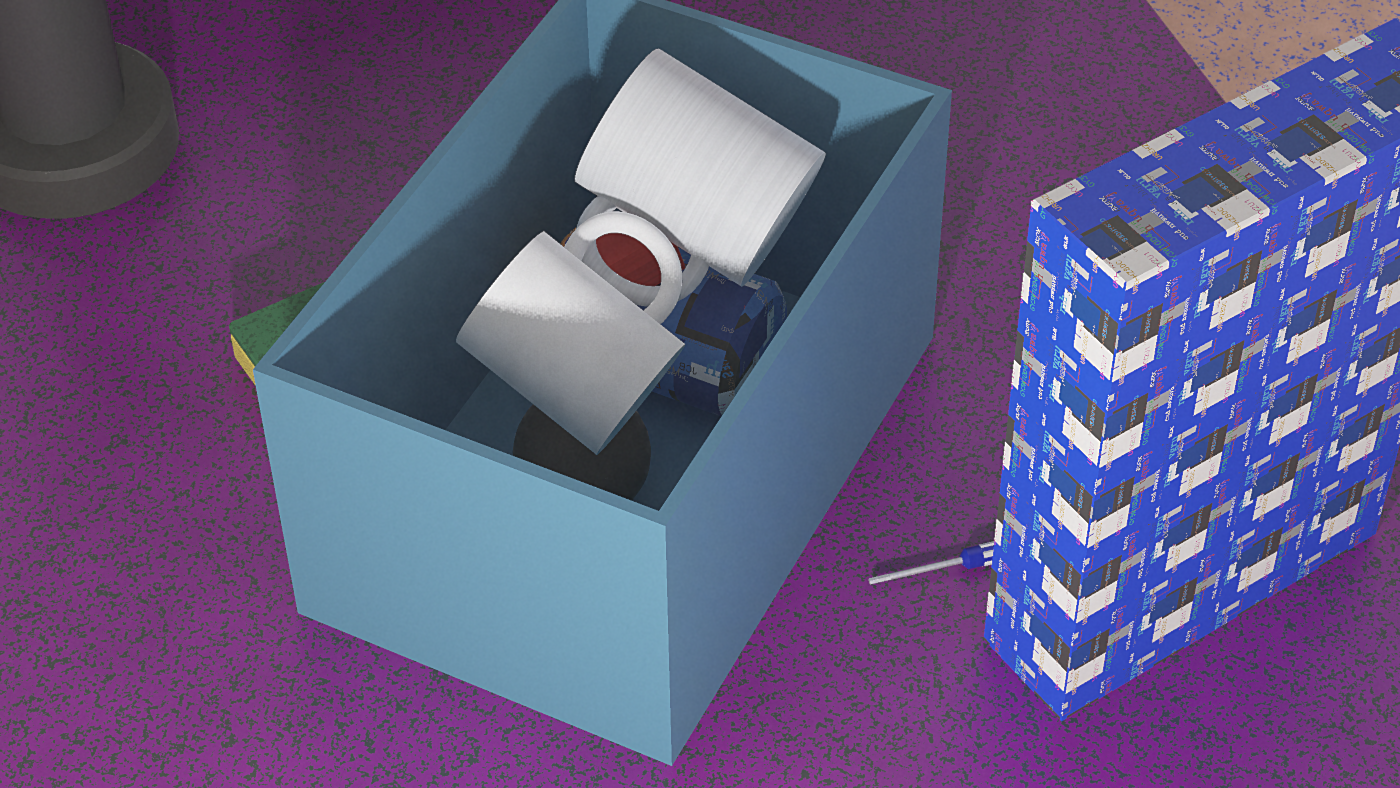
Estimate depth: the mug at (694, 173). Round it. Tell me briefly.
From where the picture was taken, the mug at (694, 173) is about 1.3 metres away.
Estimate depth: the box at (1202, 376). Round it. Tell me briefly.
From where the picture was taken, the box at (1202, 376) is about 1.1 metres away.
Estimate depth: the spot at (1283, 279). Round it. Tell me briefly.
From where the picture was taken, the spot at (1283, 279) is about 1.1 metres away.
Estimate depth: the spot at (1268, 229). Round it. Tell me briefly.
From where the picture was taken, the spot at (1268, 229) is about 1.1 metres away.
